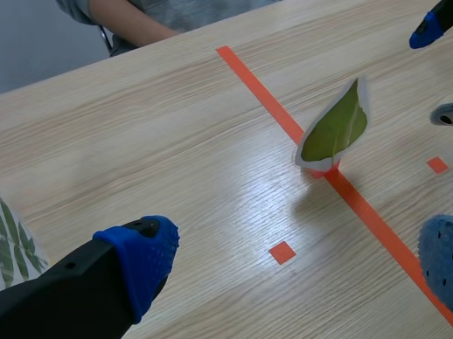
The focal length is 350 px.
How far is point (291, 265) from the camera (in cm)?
33.6
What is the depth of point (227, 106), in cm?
43.6
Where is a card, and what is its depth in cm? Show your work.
Location: (341, 124)
Opposite edges: (303, 167), (367, 97)
Size in the image = √((367 − 303)² + (167 − 97)²) = 95 px
Actual size ≈ 9.0 cm
Depth = focal length × actual size / size in the image = 350 × 9.0 / 95 = 33.2 cm
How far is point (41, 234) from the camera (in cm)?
34.8
